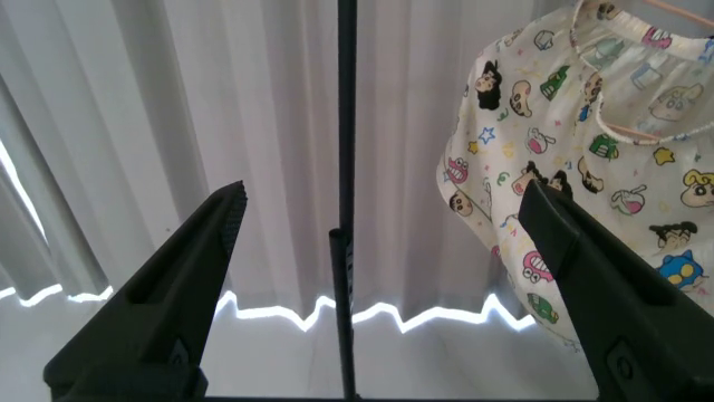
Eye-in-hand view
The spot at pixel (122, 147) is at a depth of 1003 millimeters.
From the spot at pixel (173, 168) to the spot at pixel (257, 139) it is 264 millimeters.
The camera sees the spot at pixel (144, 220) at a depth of 1124 millimeters.
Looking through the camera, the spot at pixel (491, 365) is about 1145 millimeters away.
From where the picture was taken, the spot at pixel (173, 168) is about 1038 millimeters away.
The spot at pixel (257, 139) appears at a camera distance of 994 millimeters.
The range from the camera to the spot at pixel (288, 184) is 1088 millimeters.
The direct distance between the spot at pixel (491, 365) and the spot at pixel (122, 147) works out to 1274 millimeters.
